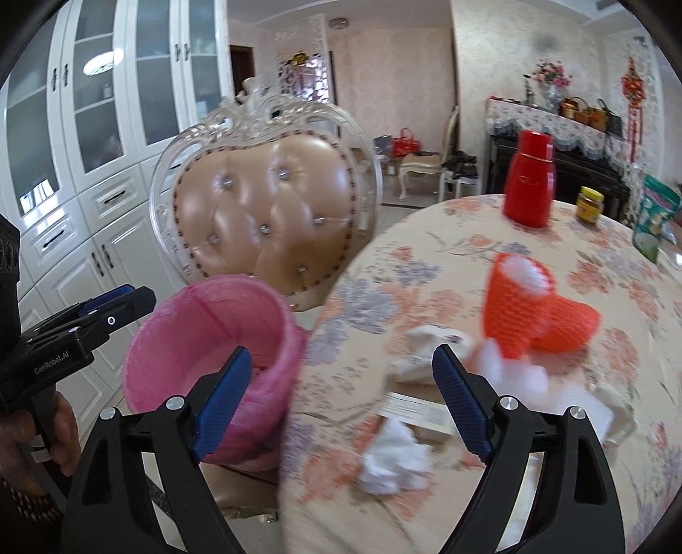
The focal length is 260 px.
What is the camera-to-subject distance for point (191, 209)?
0.509 metres

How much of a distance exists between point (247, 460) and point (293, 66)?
373.8cm

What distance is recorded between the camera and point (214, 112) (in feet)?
1.529

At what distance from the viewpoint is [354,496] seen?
0.163 meters

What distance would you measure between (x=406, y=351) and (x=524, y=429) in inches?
9.34

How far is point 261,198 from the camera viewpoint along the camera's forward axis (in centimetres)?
52.4

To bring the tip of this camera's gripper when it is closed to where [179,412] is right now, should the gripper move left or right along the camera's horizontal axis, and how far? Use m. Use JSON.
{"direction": "left", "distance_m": 0.051}

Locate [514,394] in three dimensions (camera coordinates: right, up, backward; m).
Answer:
(0.157, -0.103, -0.185)

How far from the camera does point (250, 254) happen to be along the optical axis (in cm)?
57.3

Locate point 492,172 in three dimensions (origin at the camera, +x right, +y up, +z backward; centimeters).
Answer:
(131.6, 96.3, -190.0)

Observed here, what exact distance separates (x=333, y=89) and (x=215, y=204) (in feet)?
13.213

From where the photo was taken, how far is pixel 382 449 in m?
0.169

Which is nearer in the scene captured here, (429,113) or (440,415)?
(440,415)

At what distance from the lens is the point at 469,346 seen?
0.729 ft

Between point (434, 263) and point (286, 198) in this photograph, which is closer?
point (434, 263)

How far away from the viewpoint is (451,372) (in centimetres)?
9.1

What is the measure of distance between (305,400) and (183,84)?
1701 mm

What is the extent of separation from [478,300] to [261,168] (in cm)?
48.5

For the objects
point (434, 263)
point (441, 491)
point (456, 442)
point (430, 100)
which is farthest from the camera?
point (430, 100)

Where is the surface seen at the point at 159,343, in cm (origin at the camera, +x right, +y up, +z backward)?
(-27.3, -9.2, -31.5)

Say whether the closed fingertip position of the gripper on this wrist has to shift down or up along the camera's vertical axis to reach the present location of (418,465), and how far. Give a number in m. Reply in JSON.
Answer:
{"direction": "down", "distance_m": 0.106}

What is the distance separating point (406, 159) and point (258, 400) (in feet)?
9.737

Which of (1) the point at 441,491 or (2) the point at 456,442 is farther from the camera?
(2) the point at 456,442

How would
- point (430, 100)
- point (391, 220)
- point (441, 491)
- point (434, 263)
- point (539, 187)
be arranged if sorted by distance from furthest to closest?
point (430, 100), point (391, 220), point (539, 187), point (434, 263), point (441, 491)

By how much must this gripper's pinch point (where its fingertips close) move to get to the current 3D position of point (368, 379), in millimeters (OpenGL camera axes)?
(26, -66, -132)

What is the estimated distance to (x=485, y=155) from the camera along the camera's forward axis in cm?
205.5

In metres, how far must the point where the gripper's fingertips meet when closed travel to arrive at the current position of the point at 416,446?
0.116
